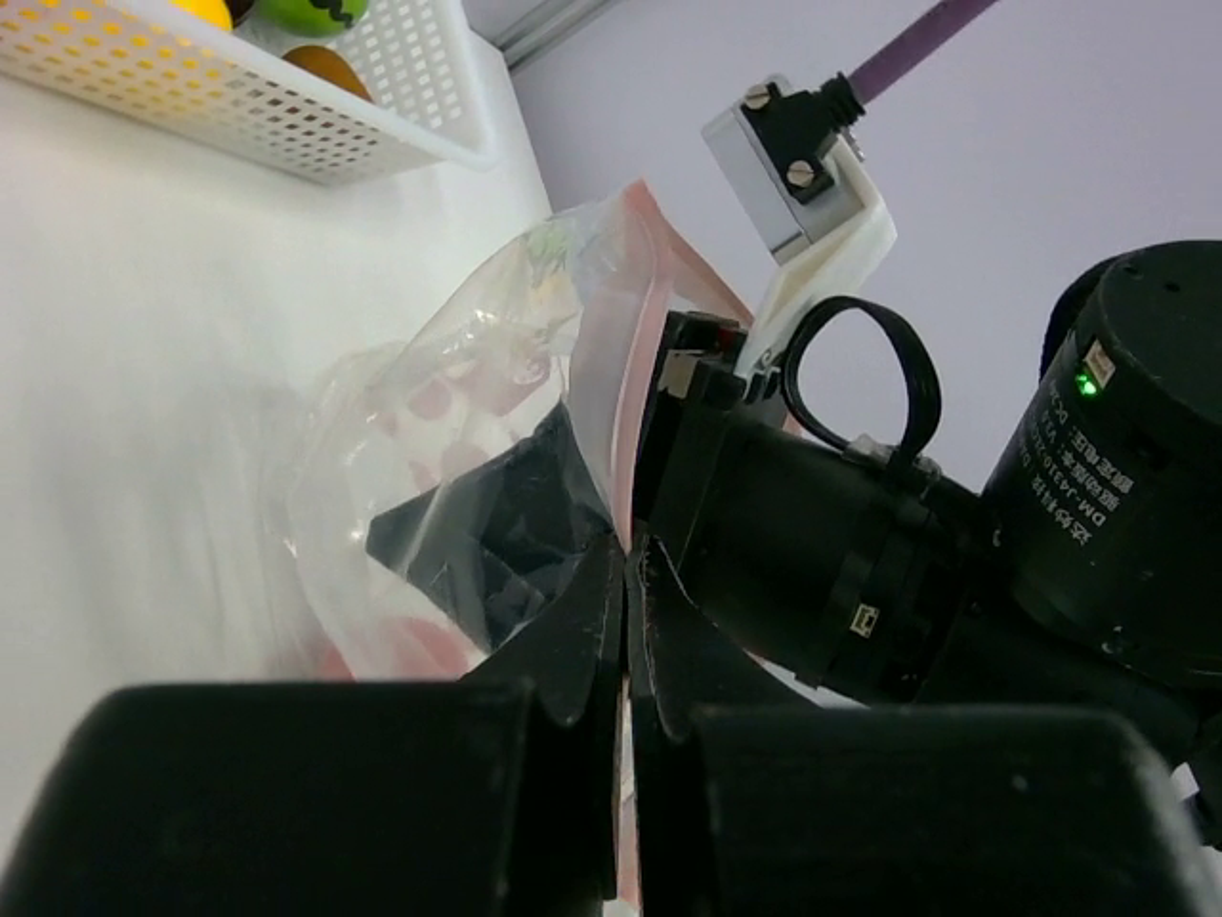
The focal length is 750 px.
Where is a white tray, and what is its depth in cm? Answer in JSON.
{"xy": [142, 58], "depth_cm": 30.7}
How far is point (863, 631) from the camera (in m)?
0.164
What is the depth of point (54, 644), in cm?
26.9
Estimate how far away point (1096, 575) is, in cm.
12.0
